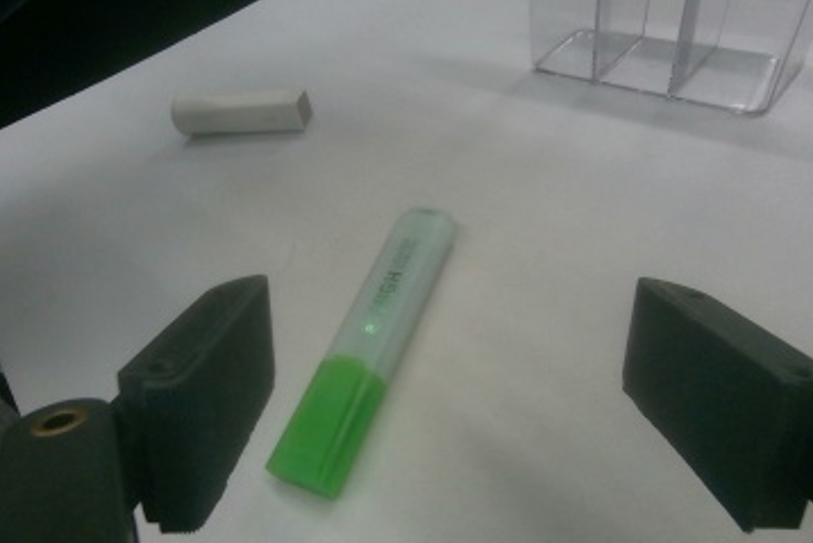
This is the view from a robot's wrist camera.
From this photo, how wide is the highlighter (centimetres)? Format: JSON
Answer:
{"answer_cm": 2.3}
teleop here, will the white eraser fit between the pads at 1.3 centimetres open? Format: JSON
Answer:
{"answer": false}
Estimate the camera's range to the highlighter. Use centimetres. Format: JSON
Answer:
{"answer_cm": 17.1}
which is nearer, the white eraser or the organizer
Format: JSON
Answer:
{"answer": "organizer"}
Work out how long the white eraser is. Use centimetres. Format: JSON
Answer:
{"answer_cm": 9.3}
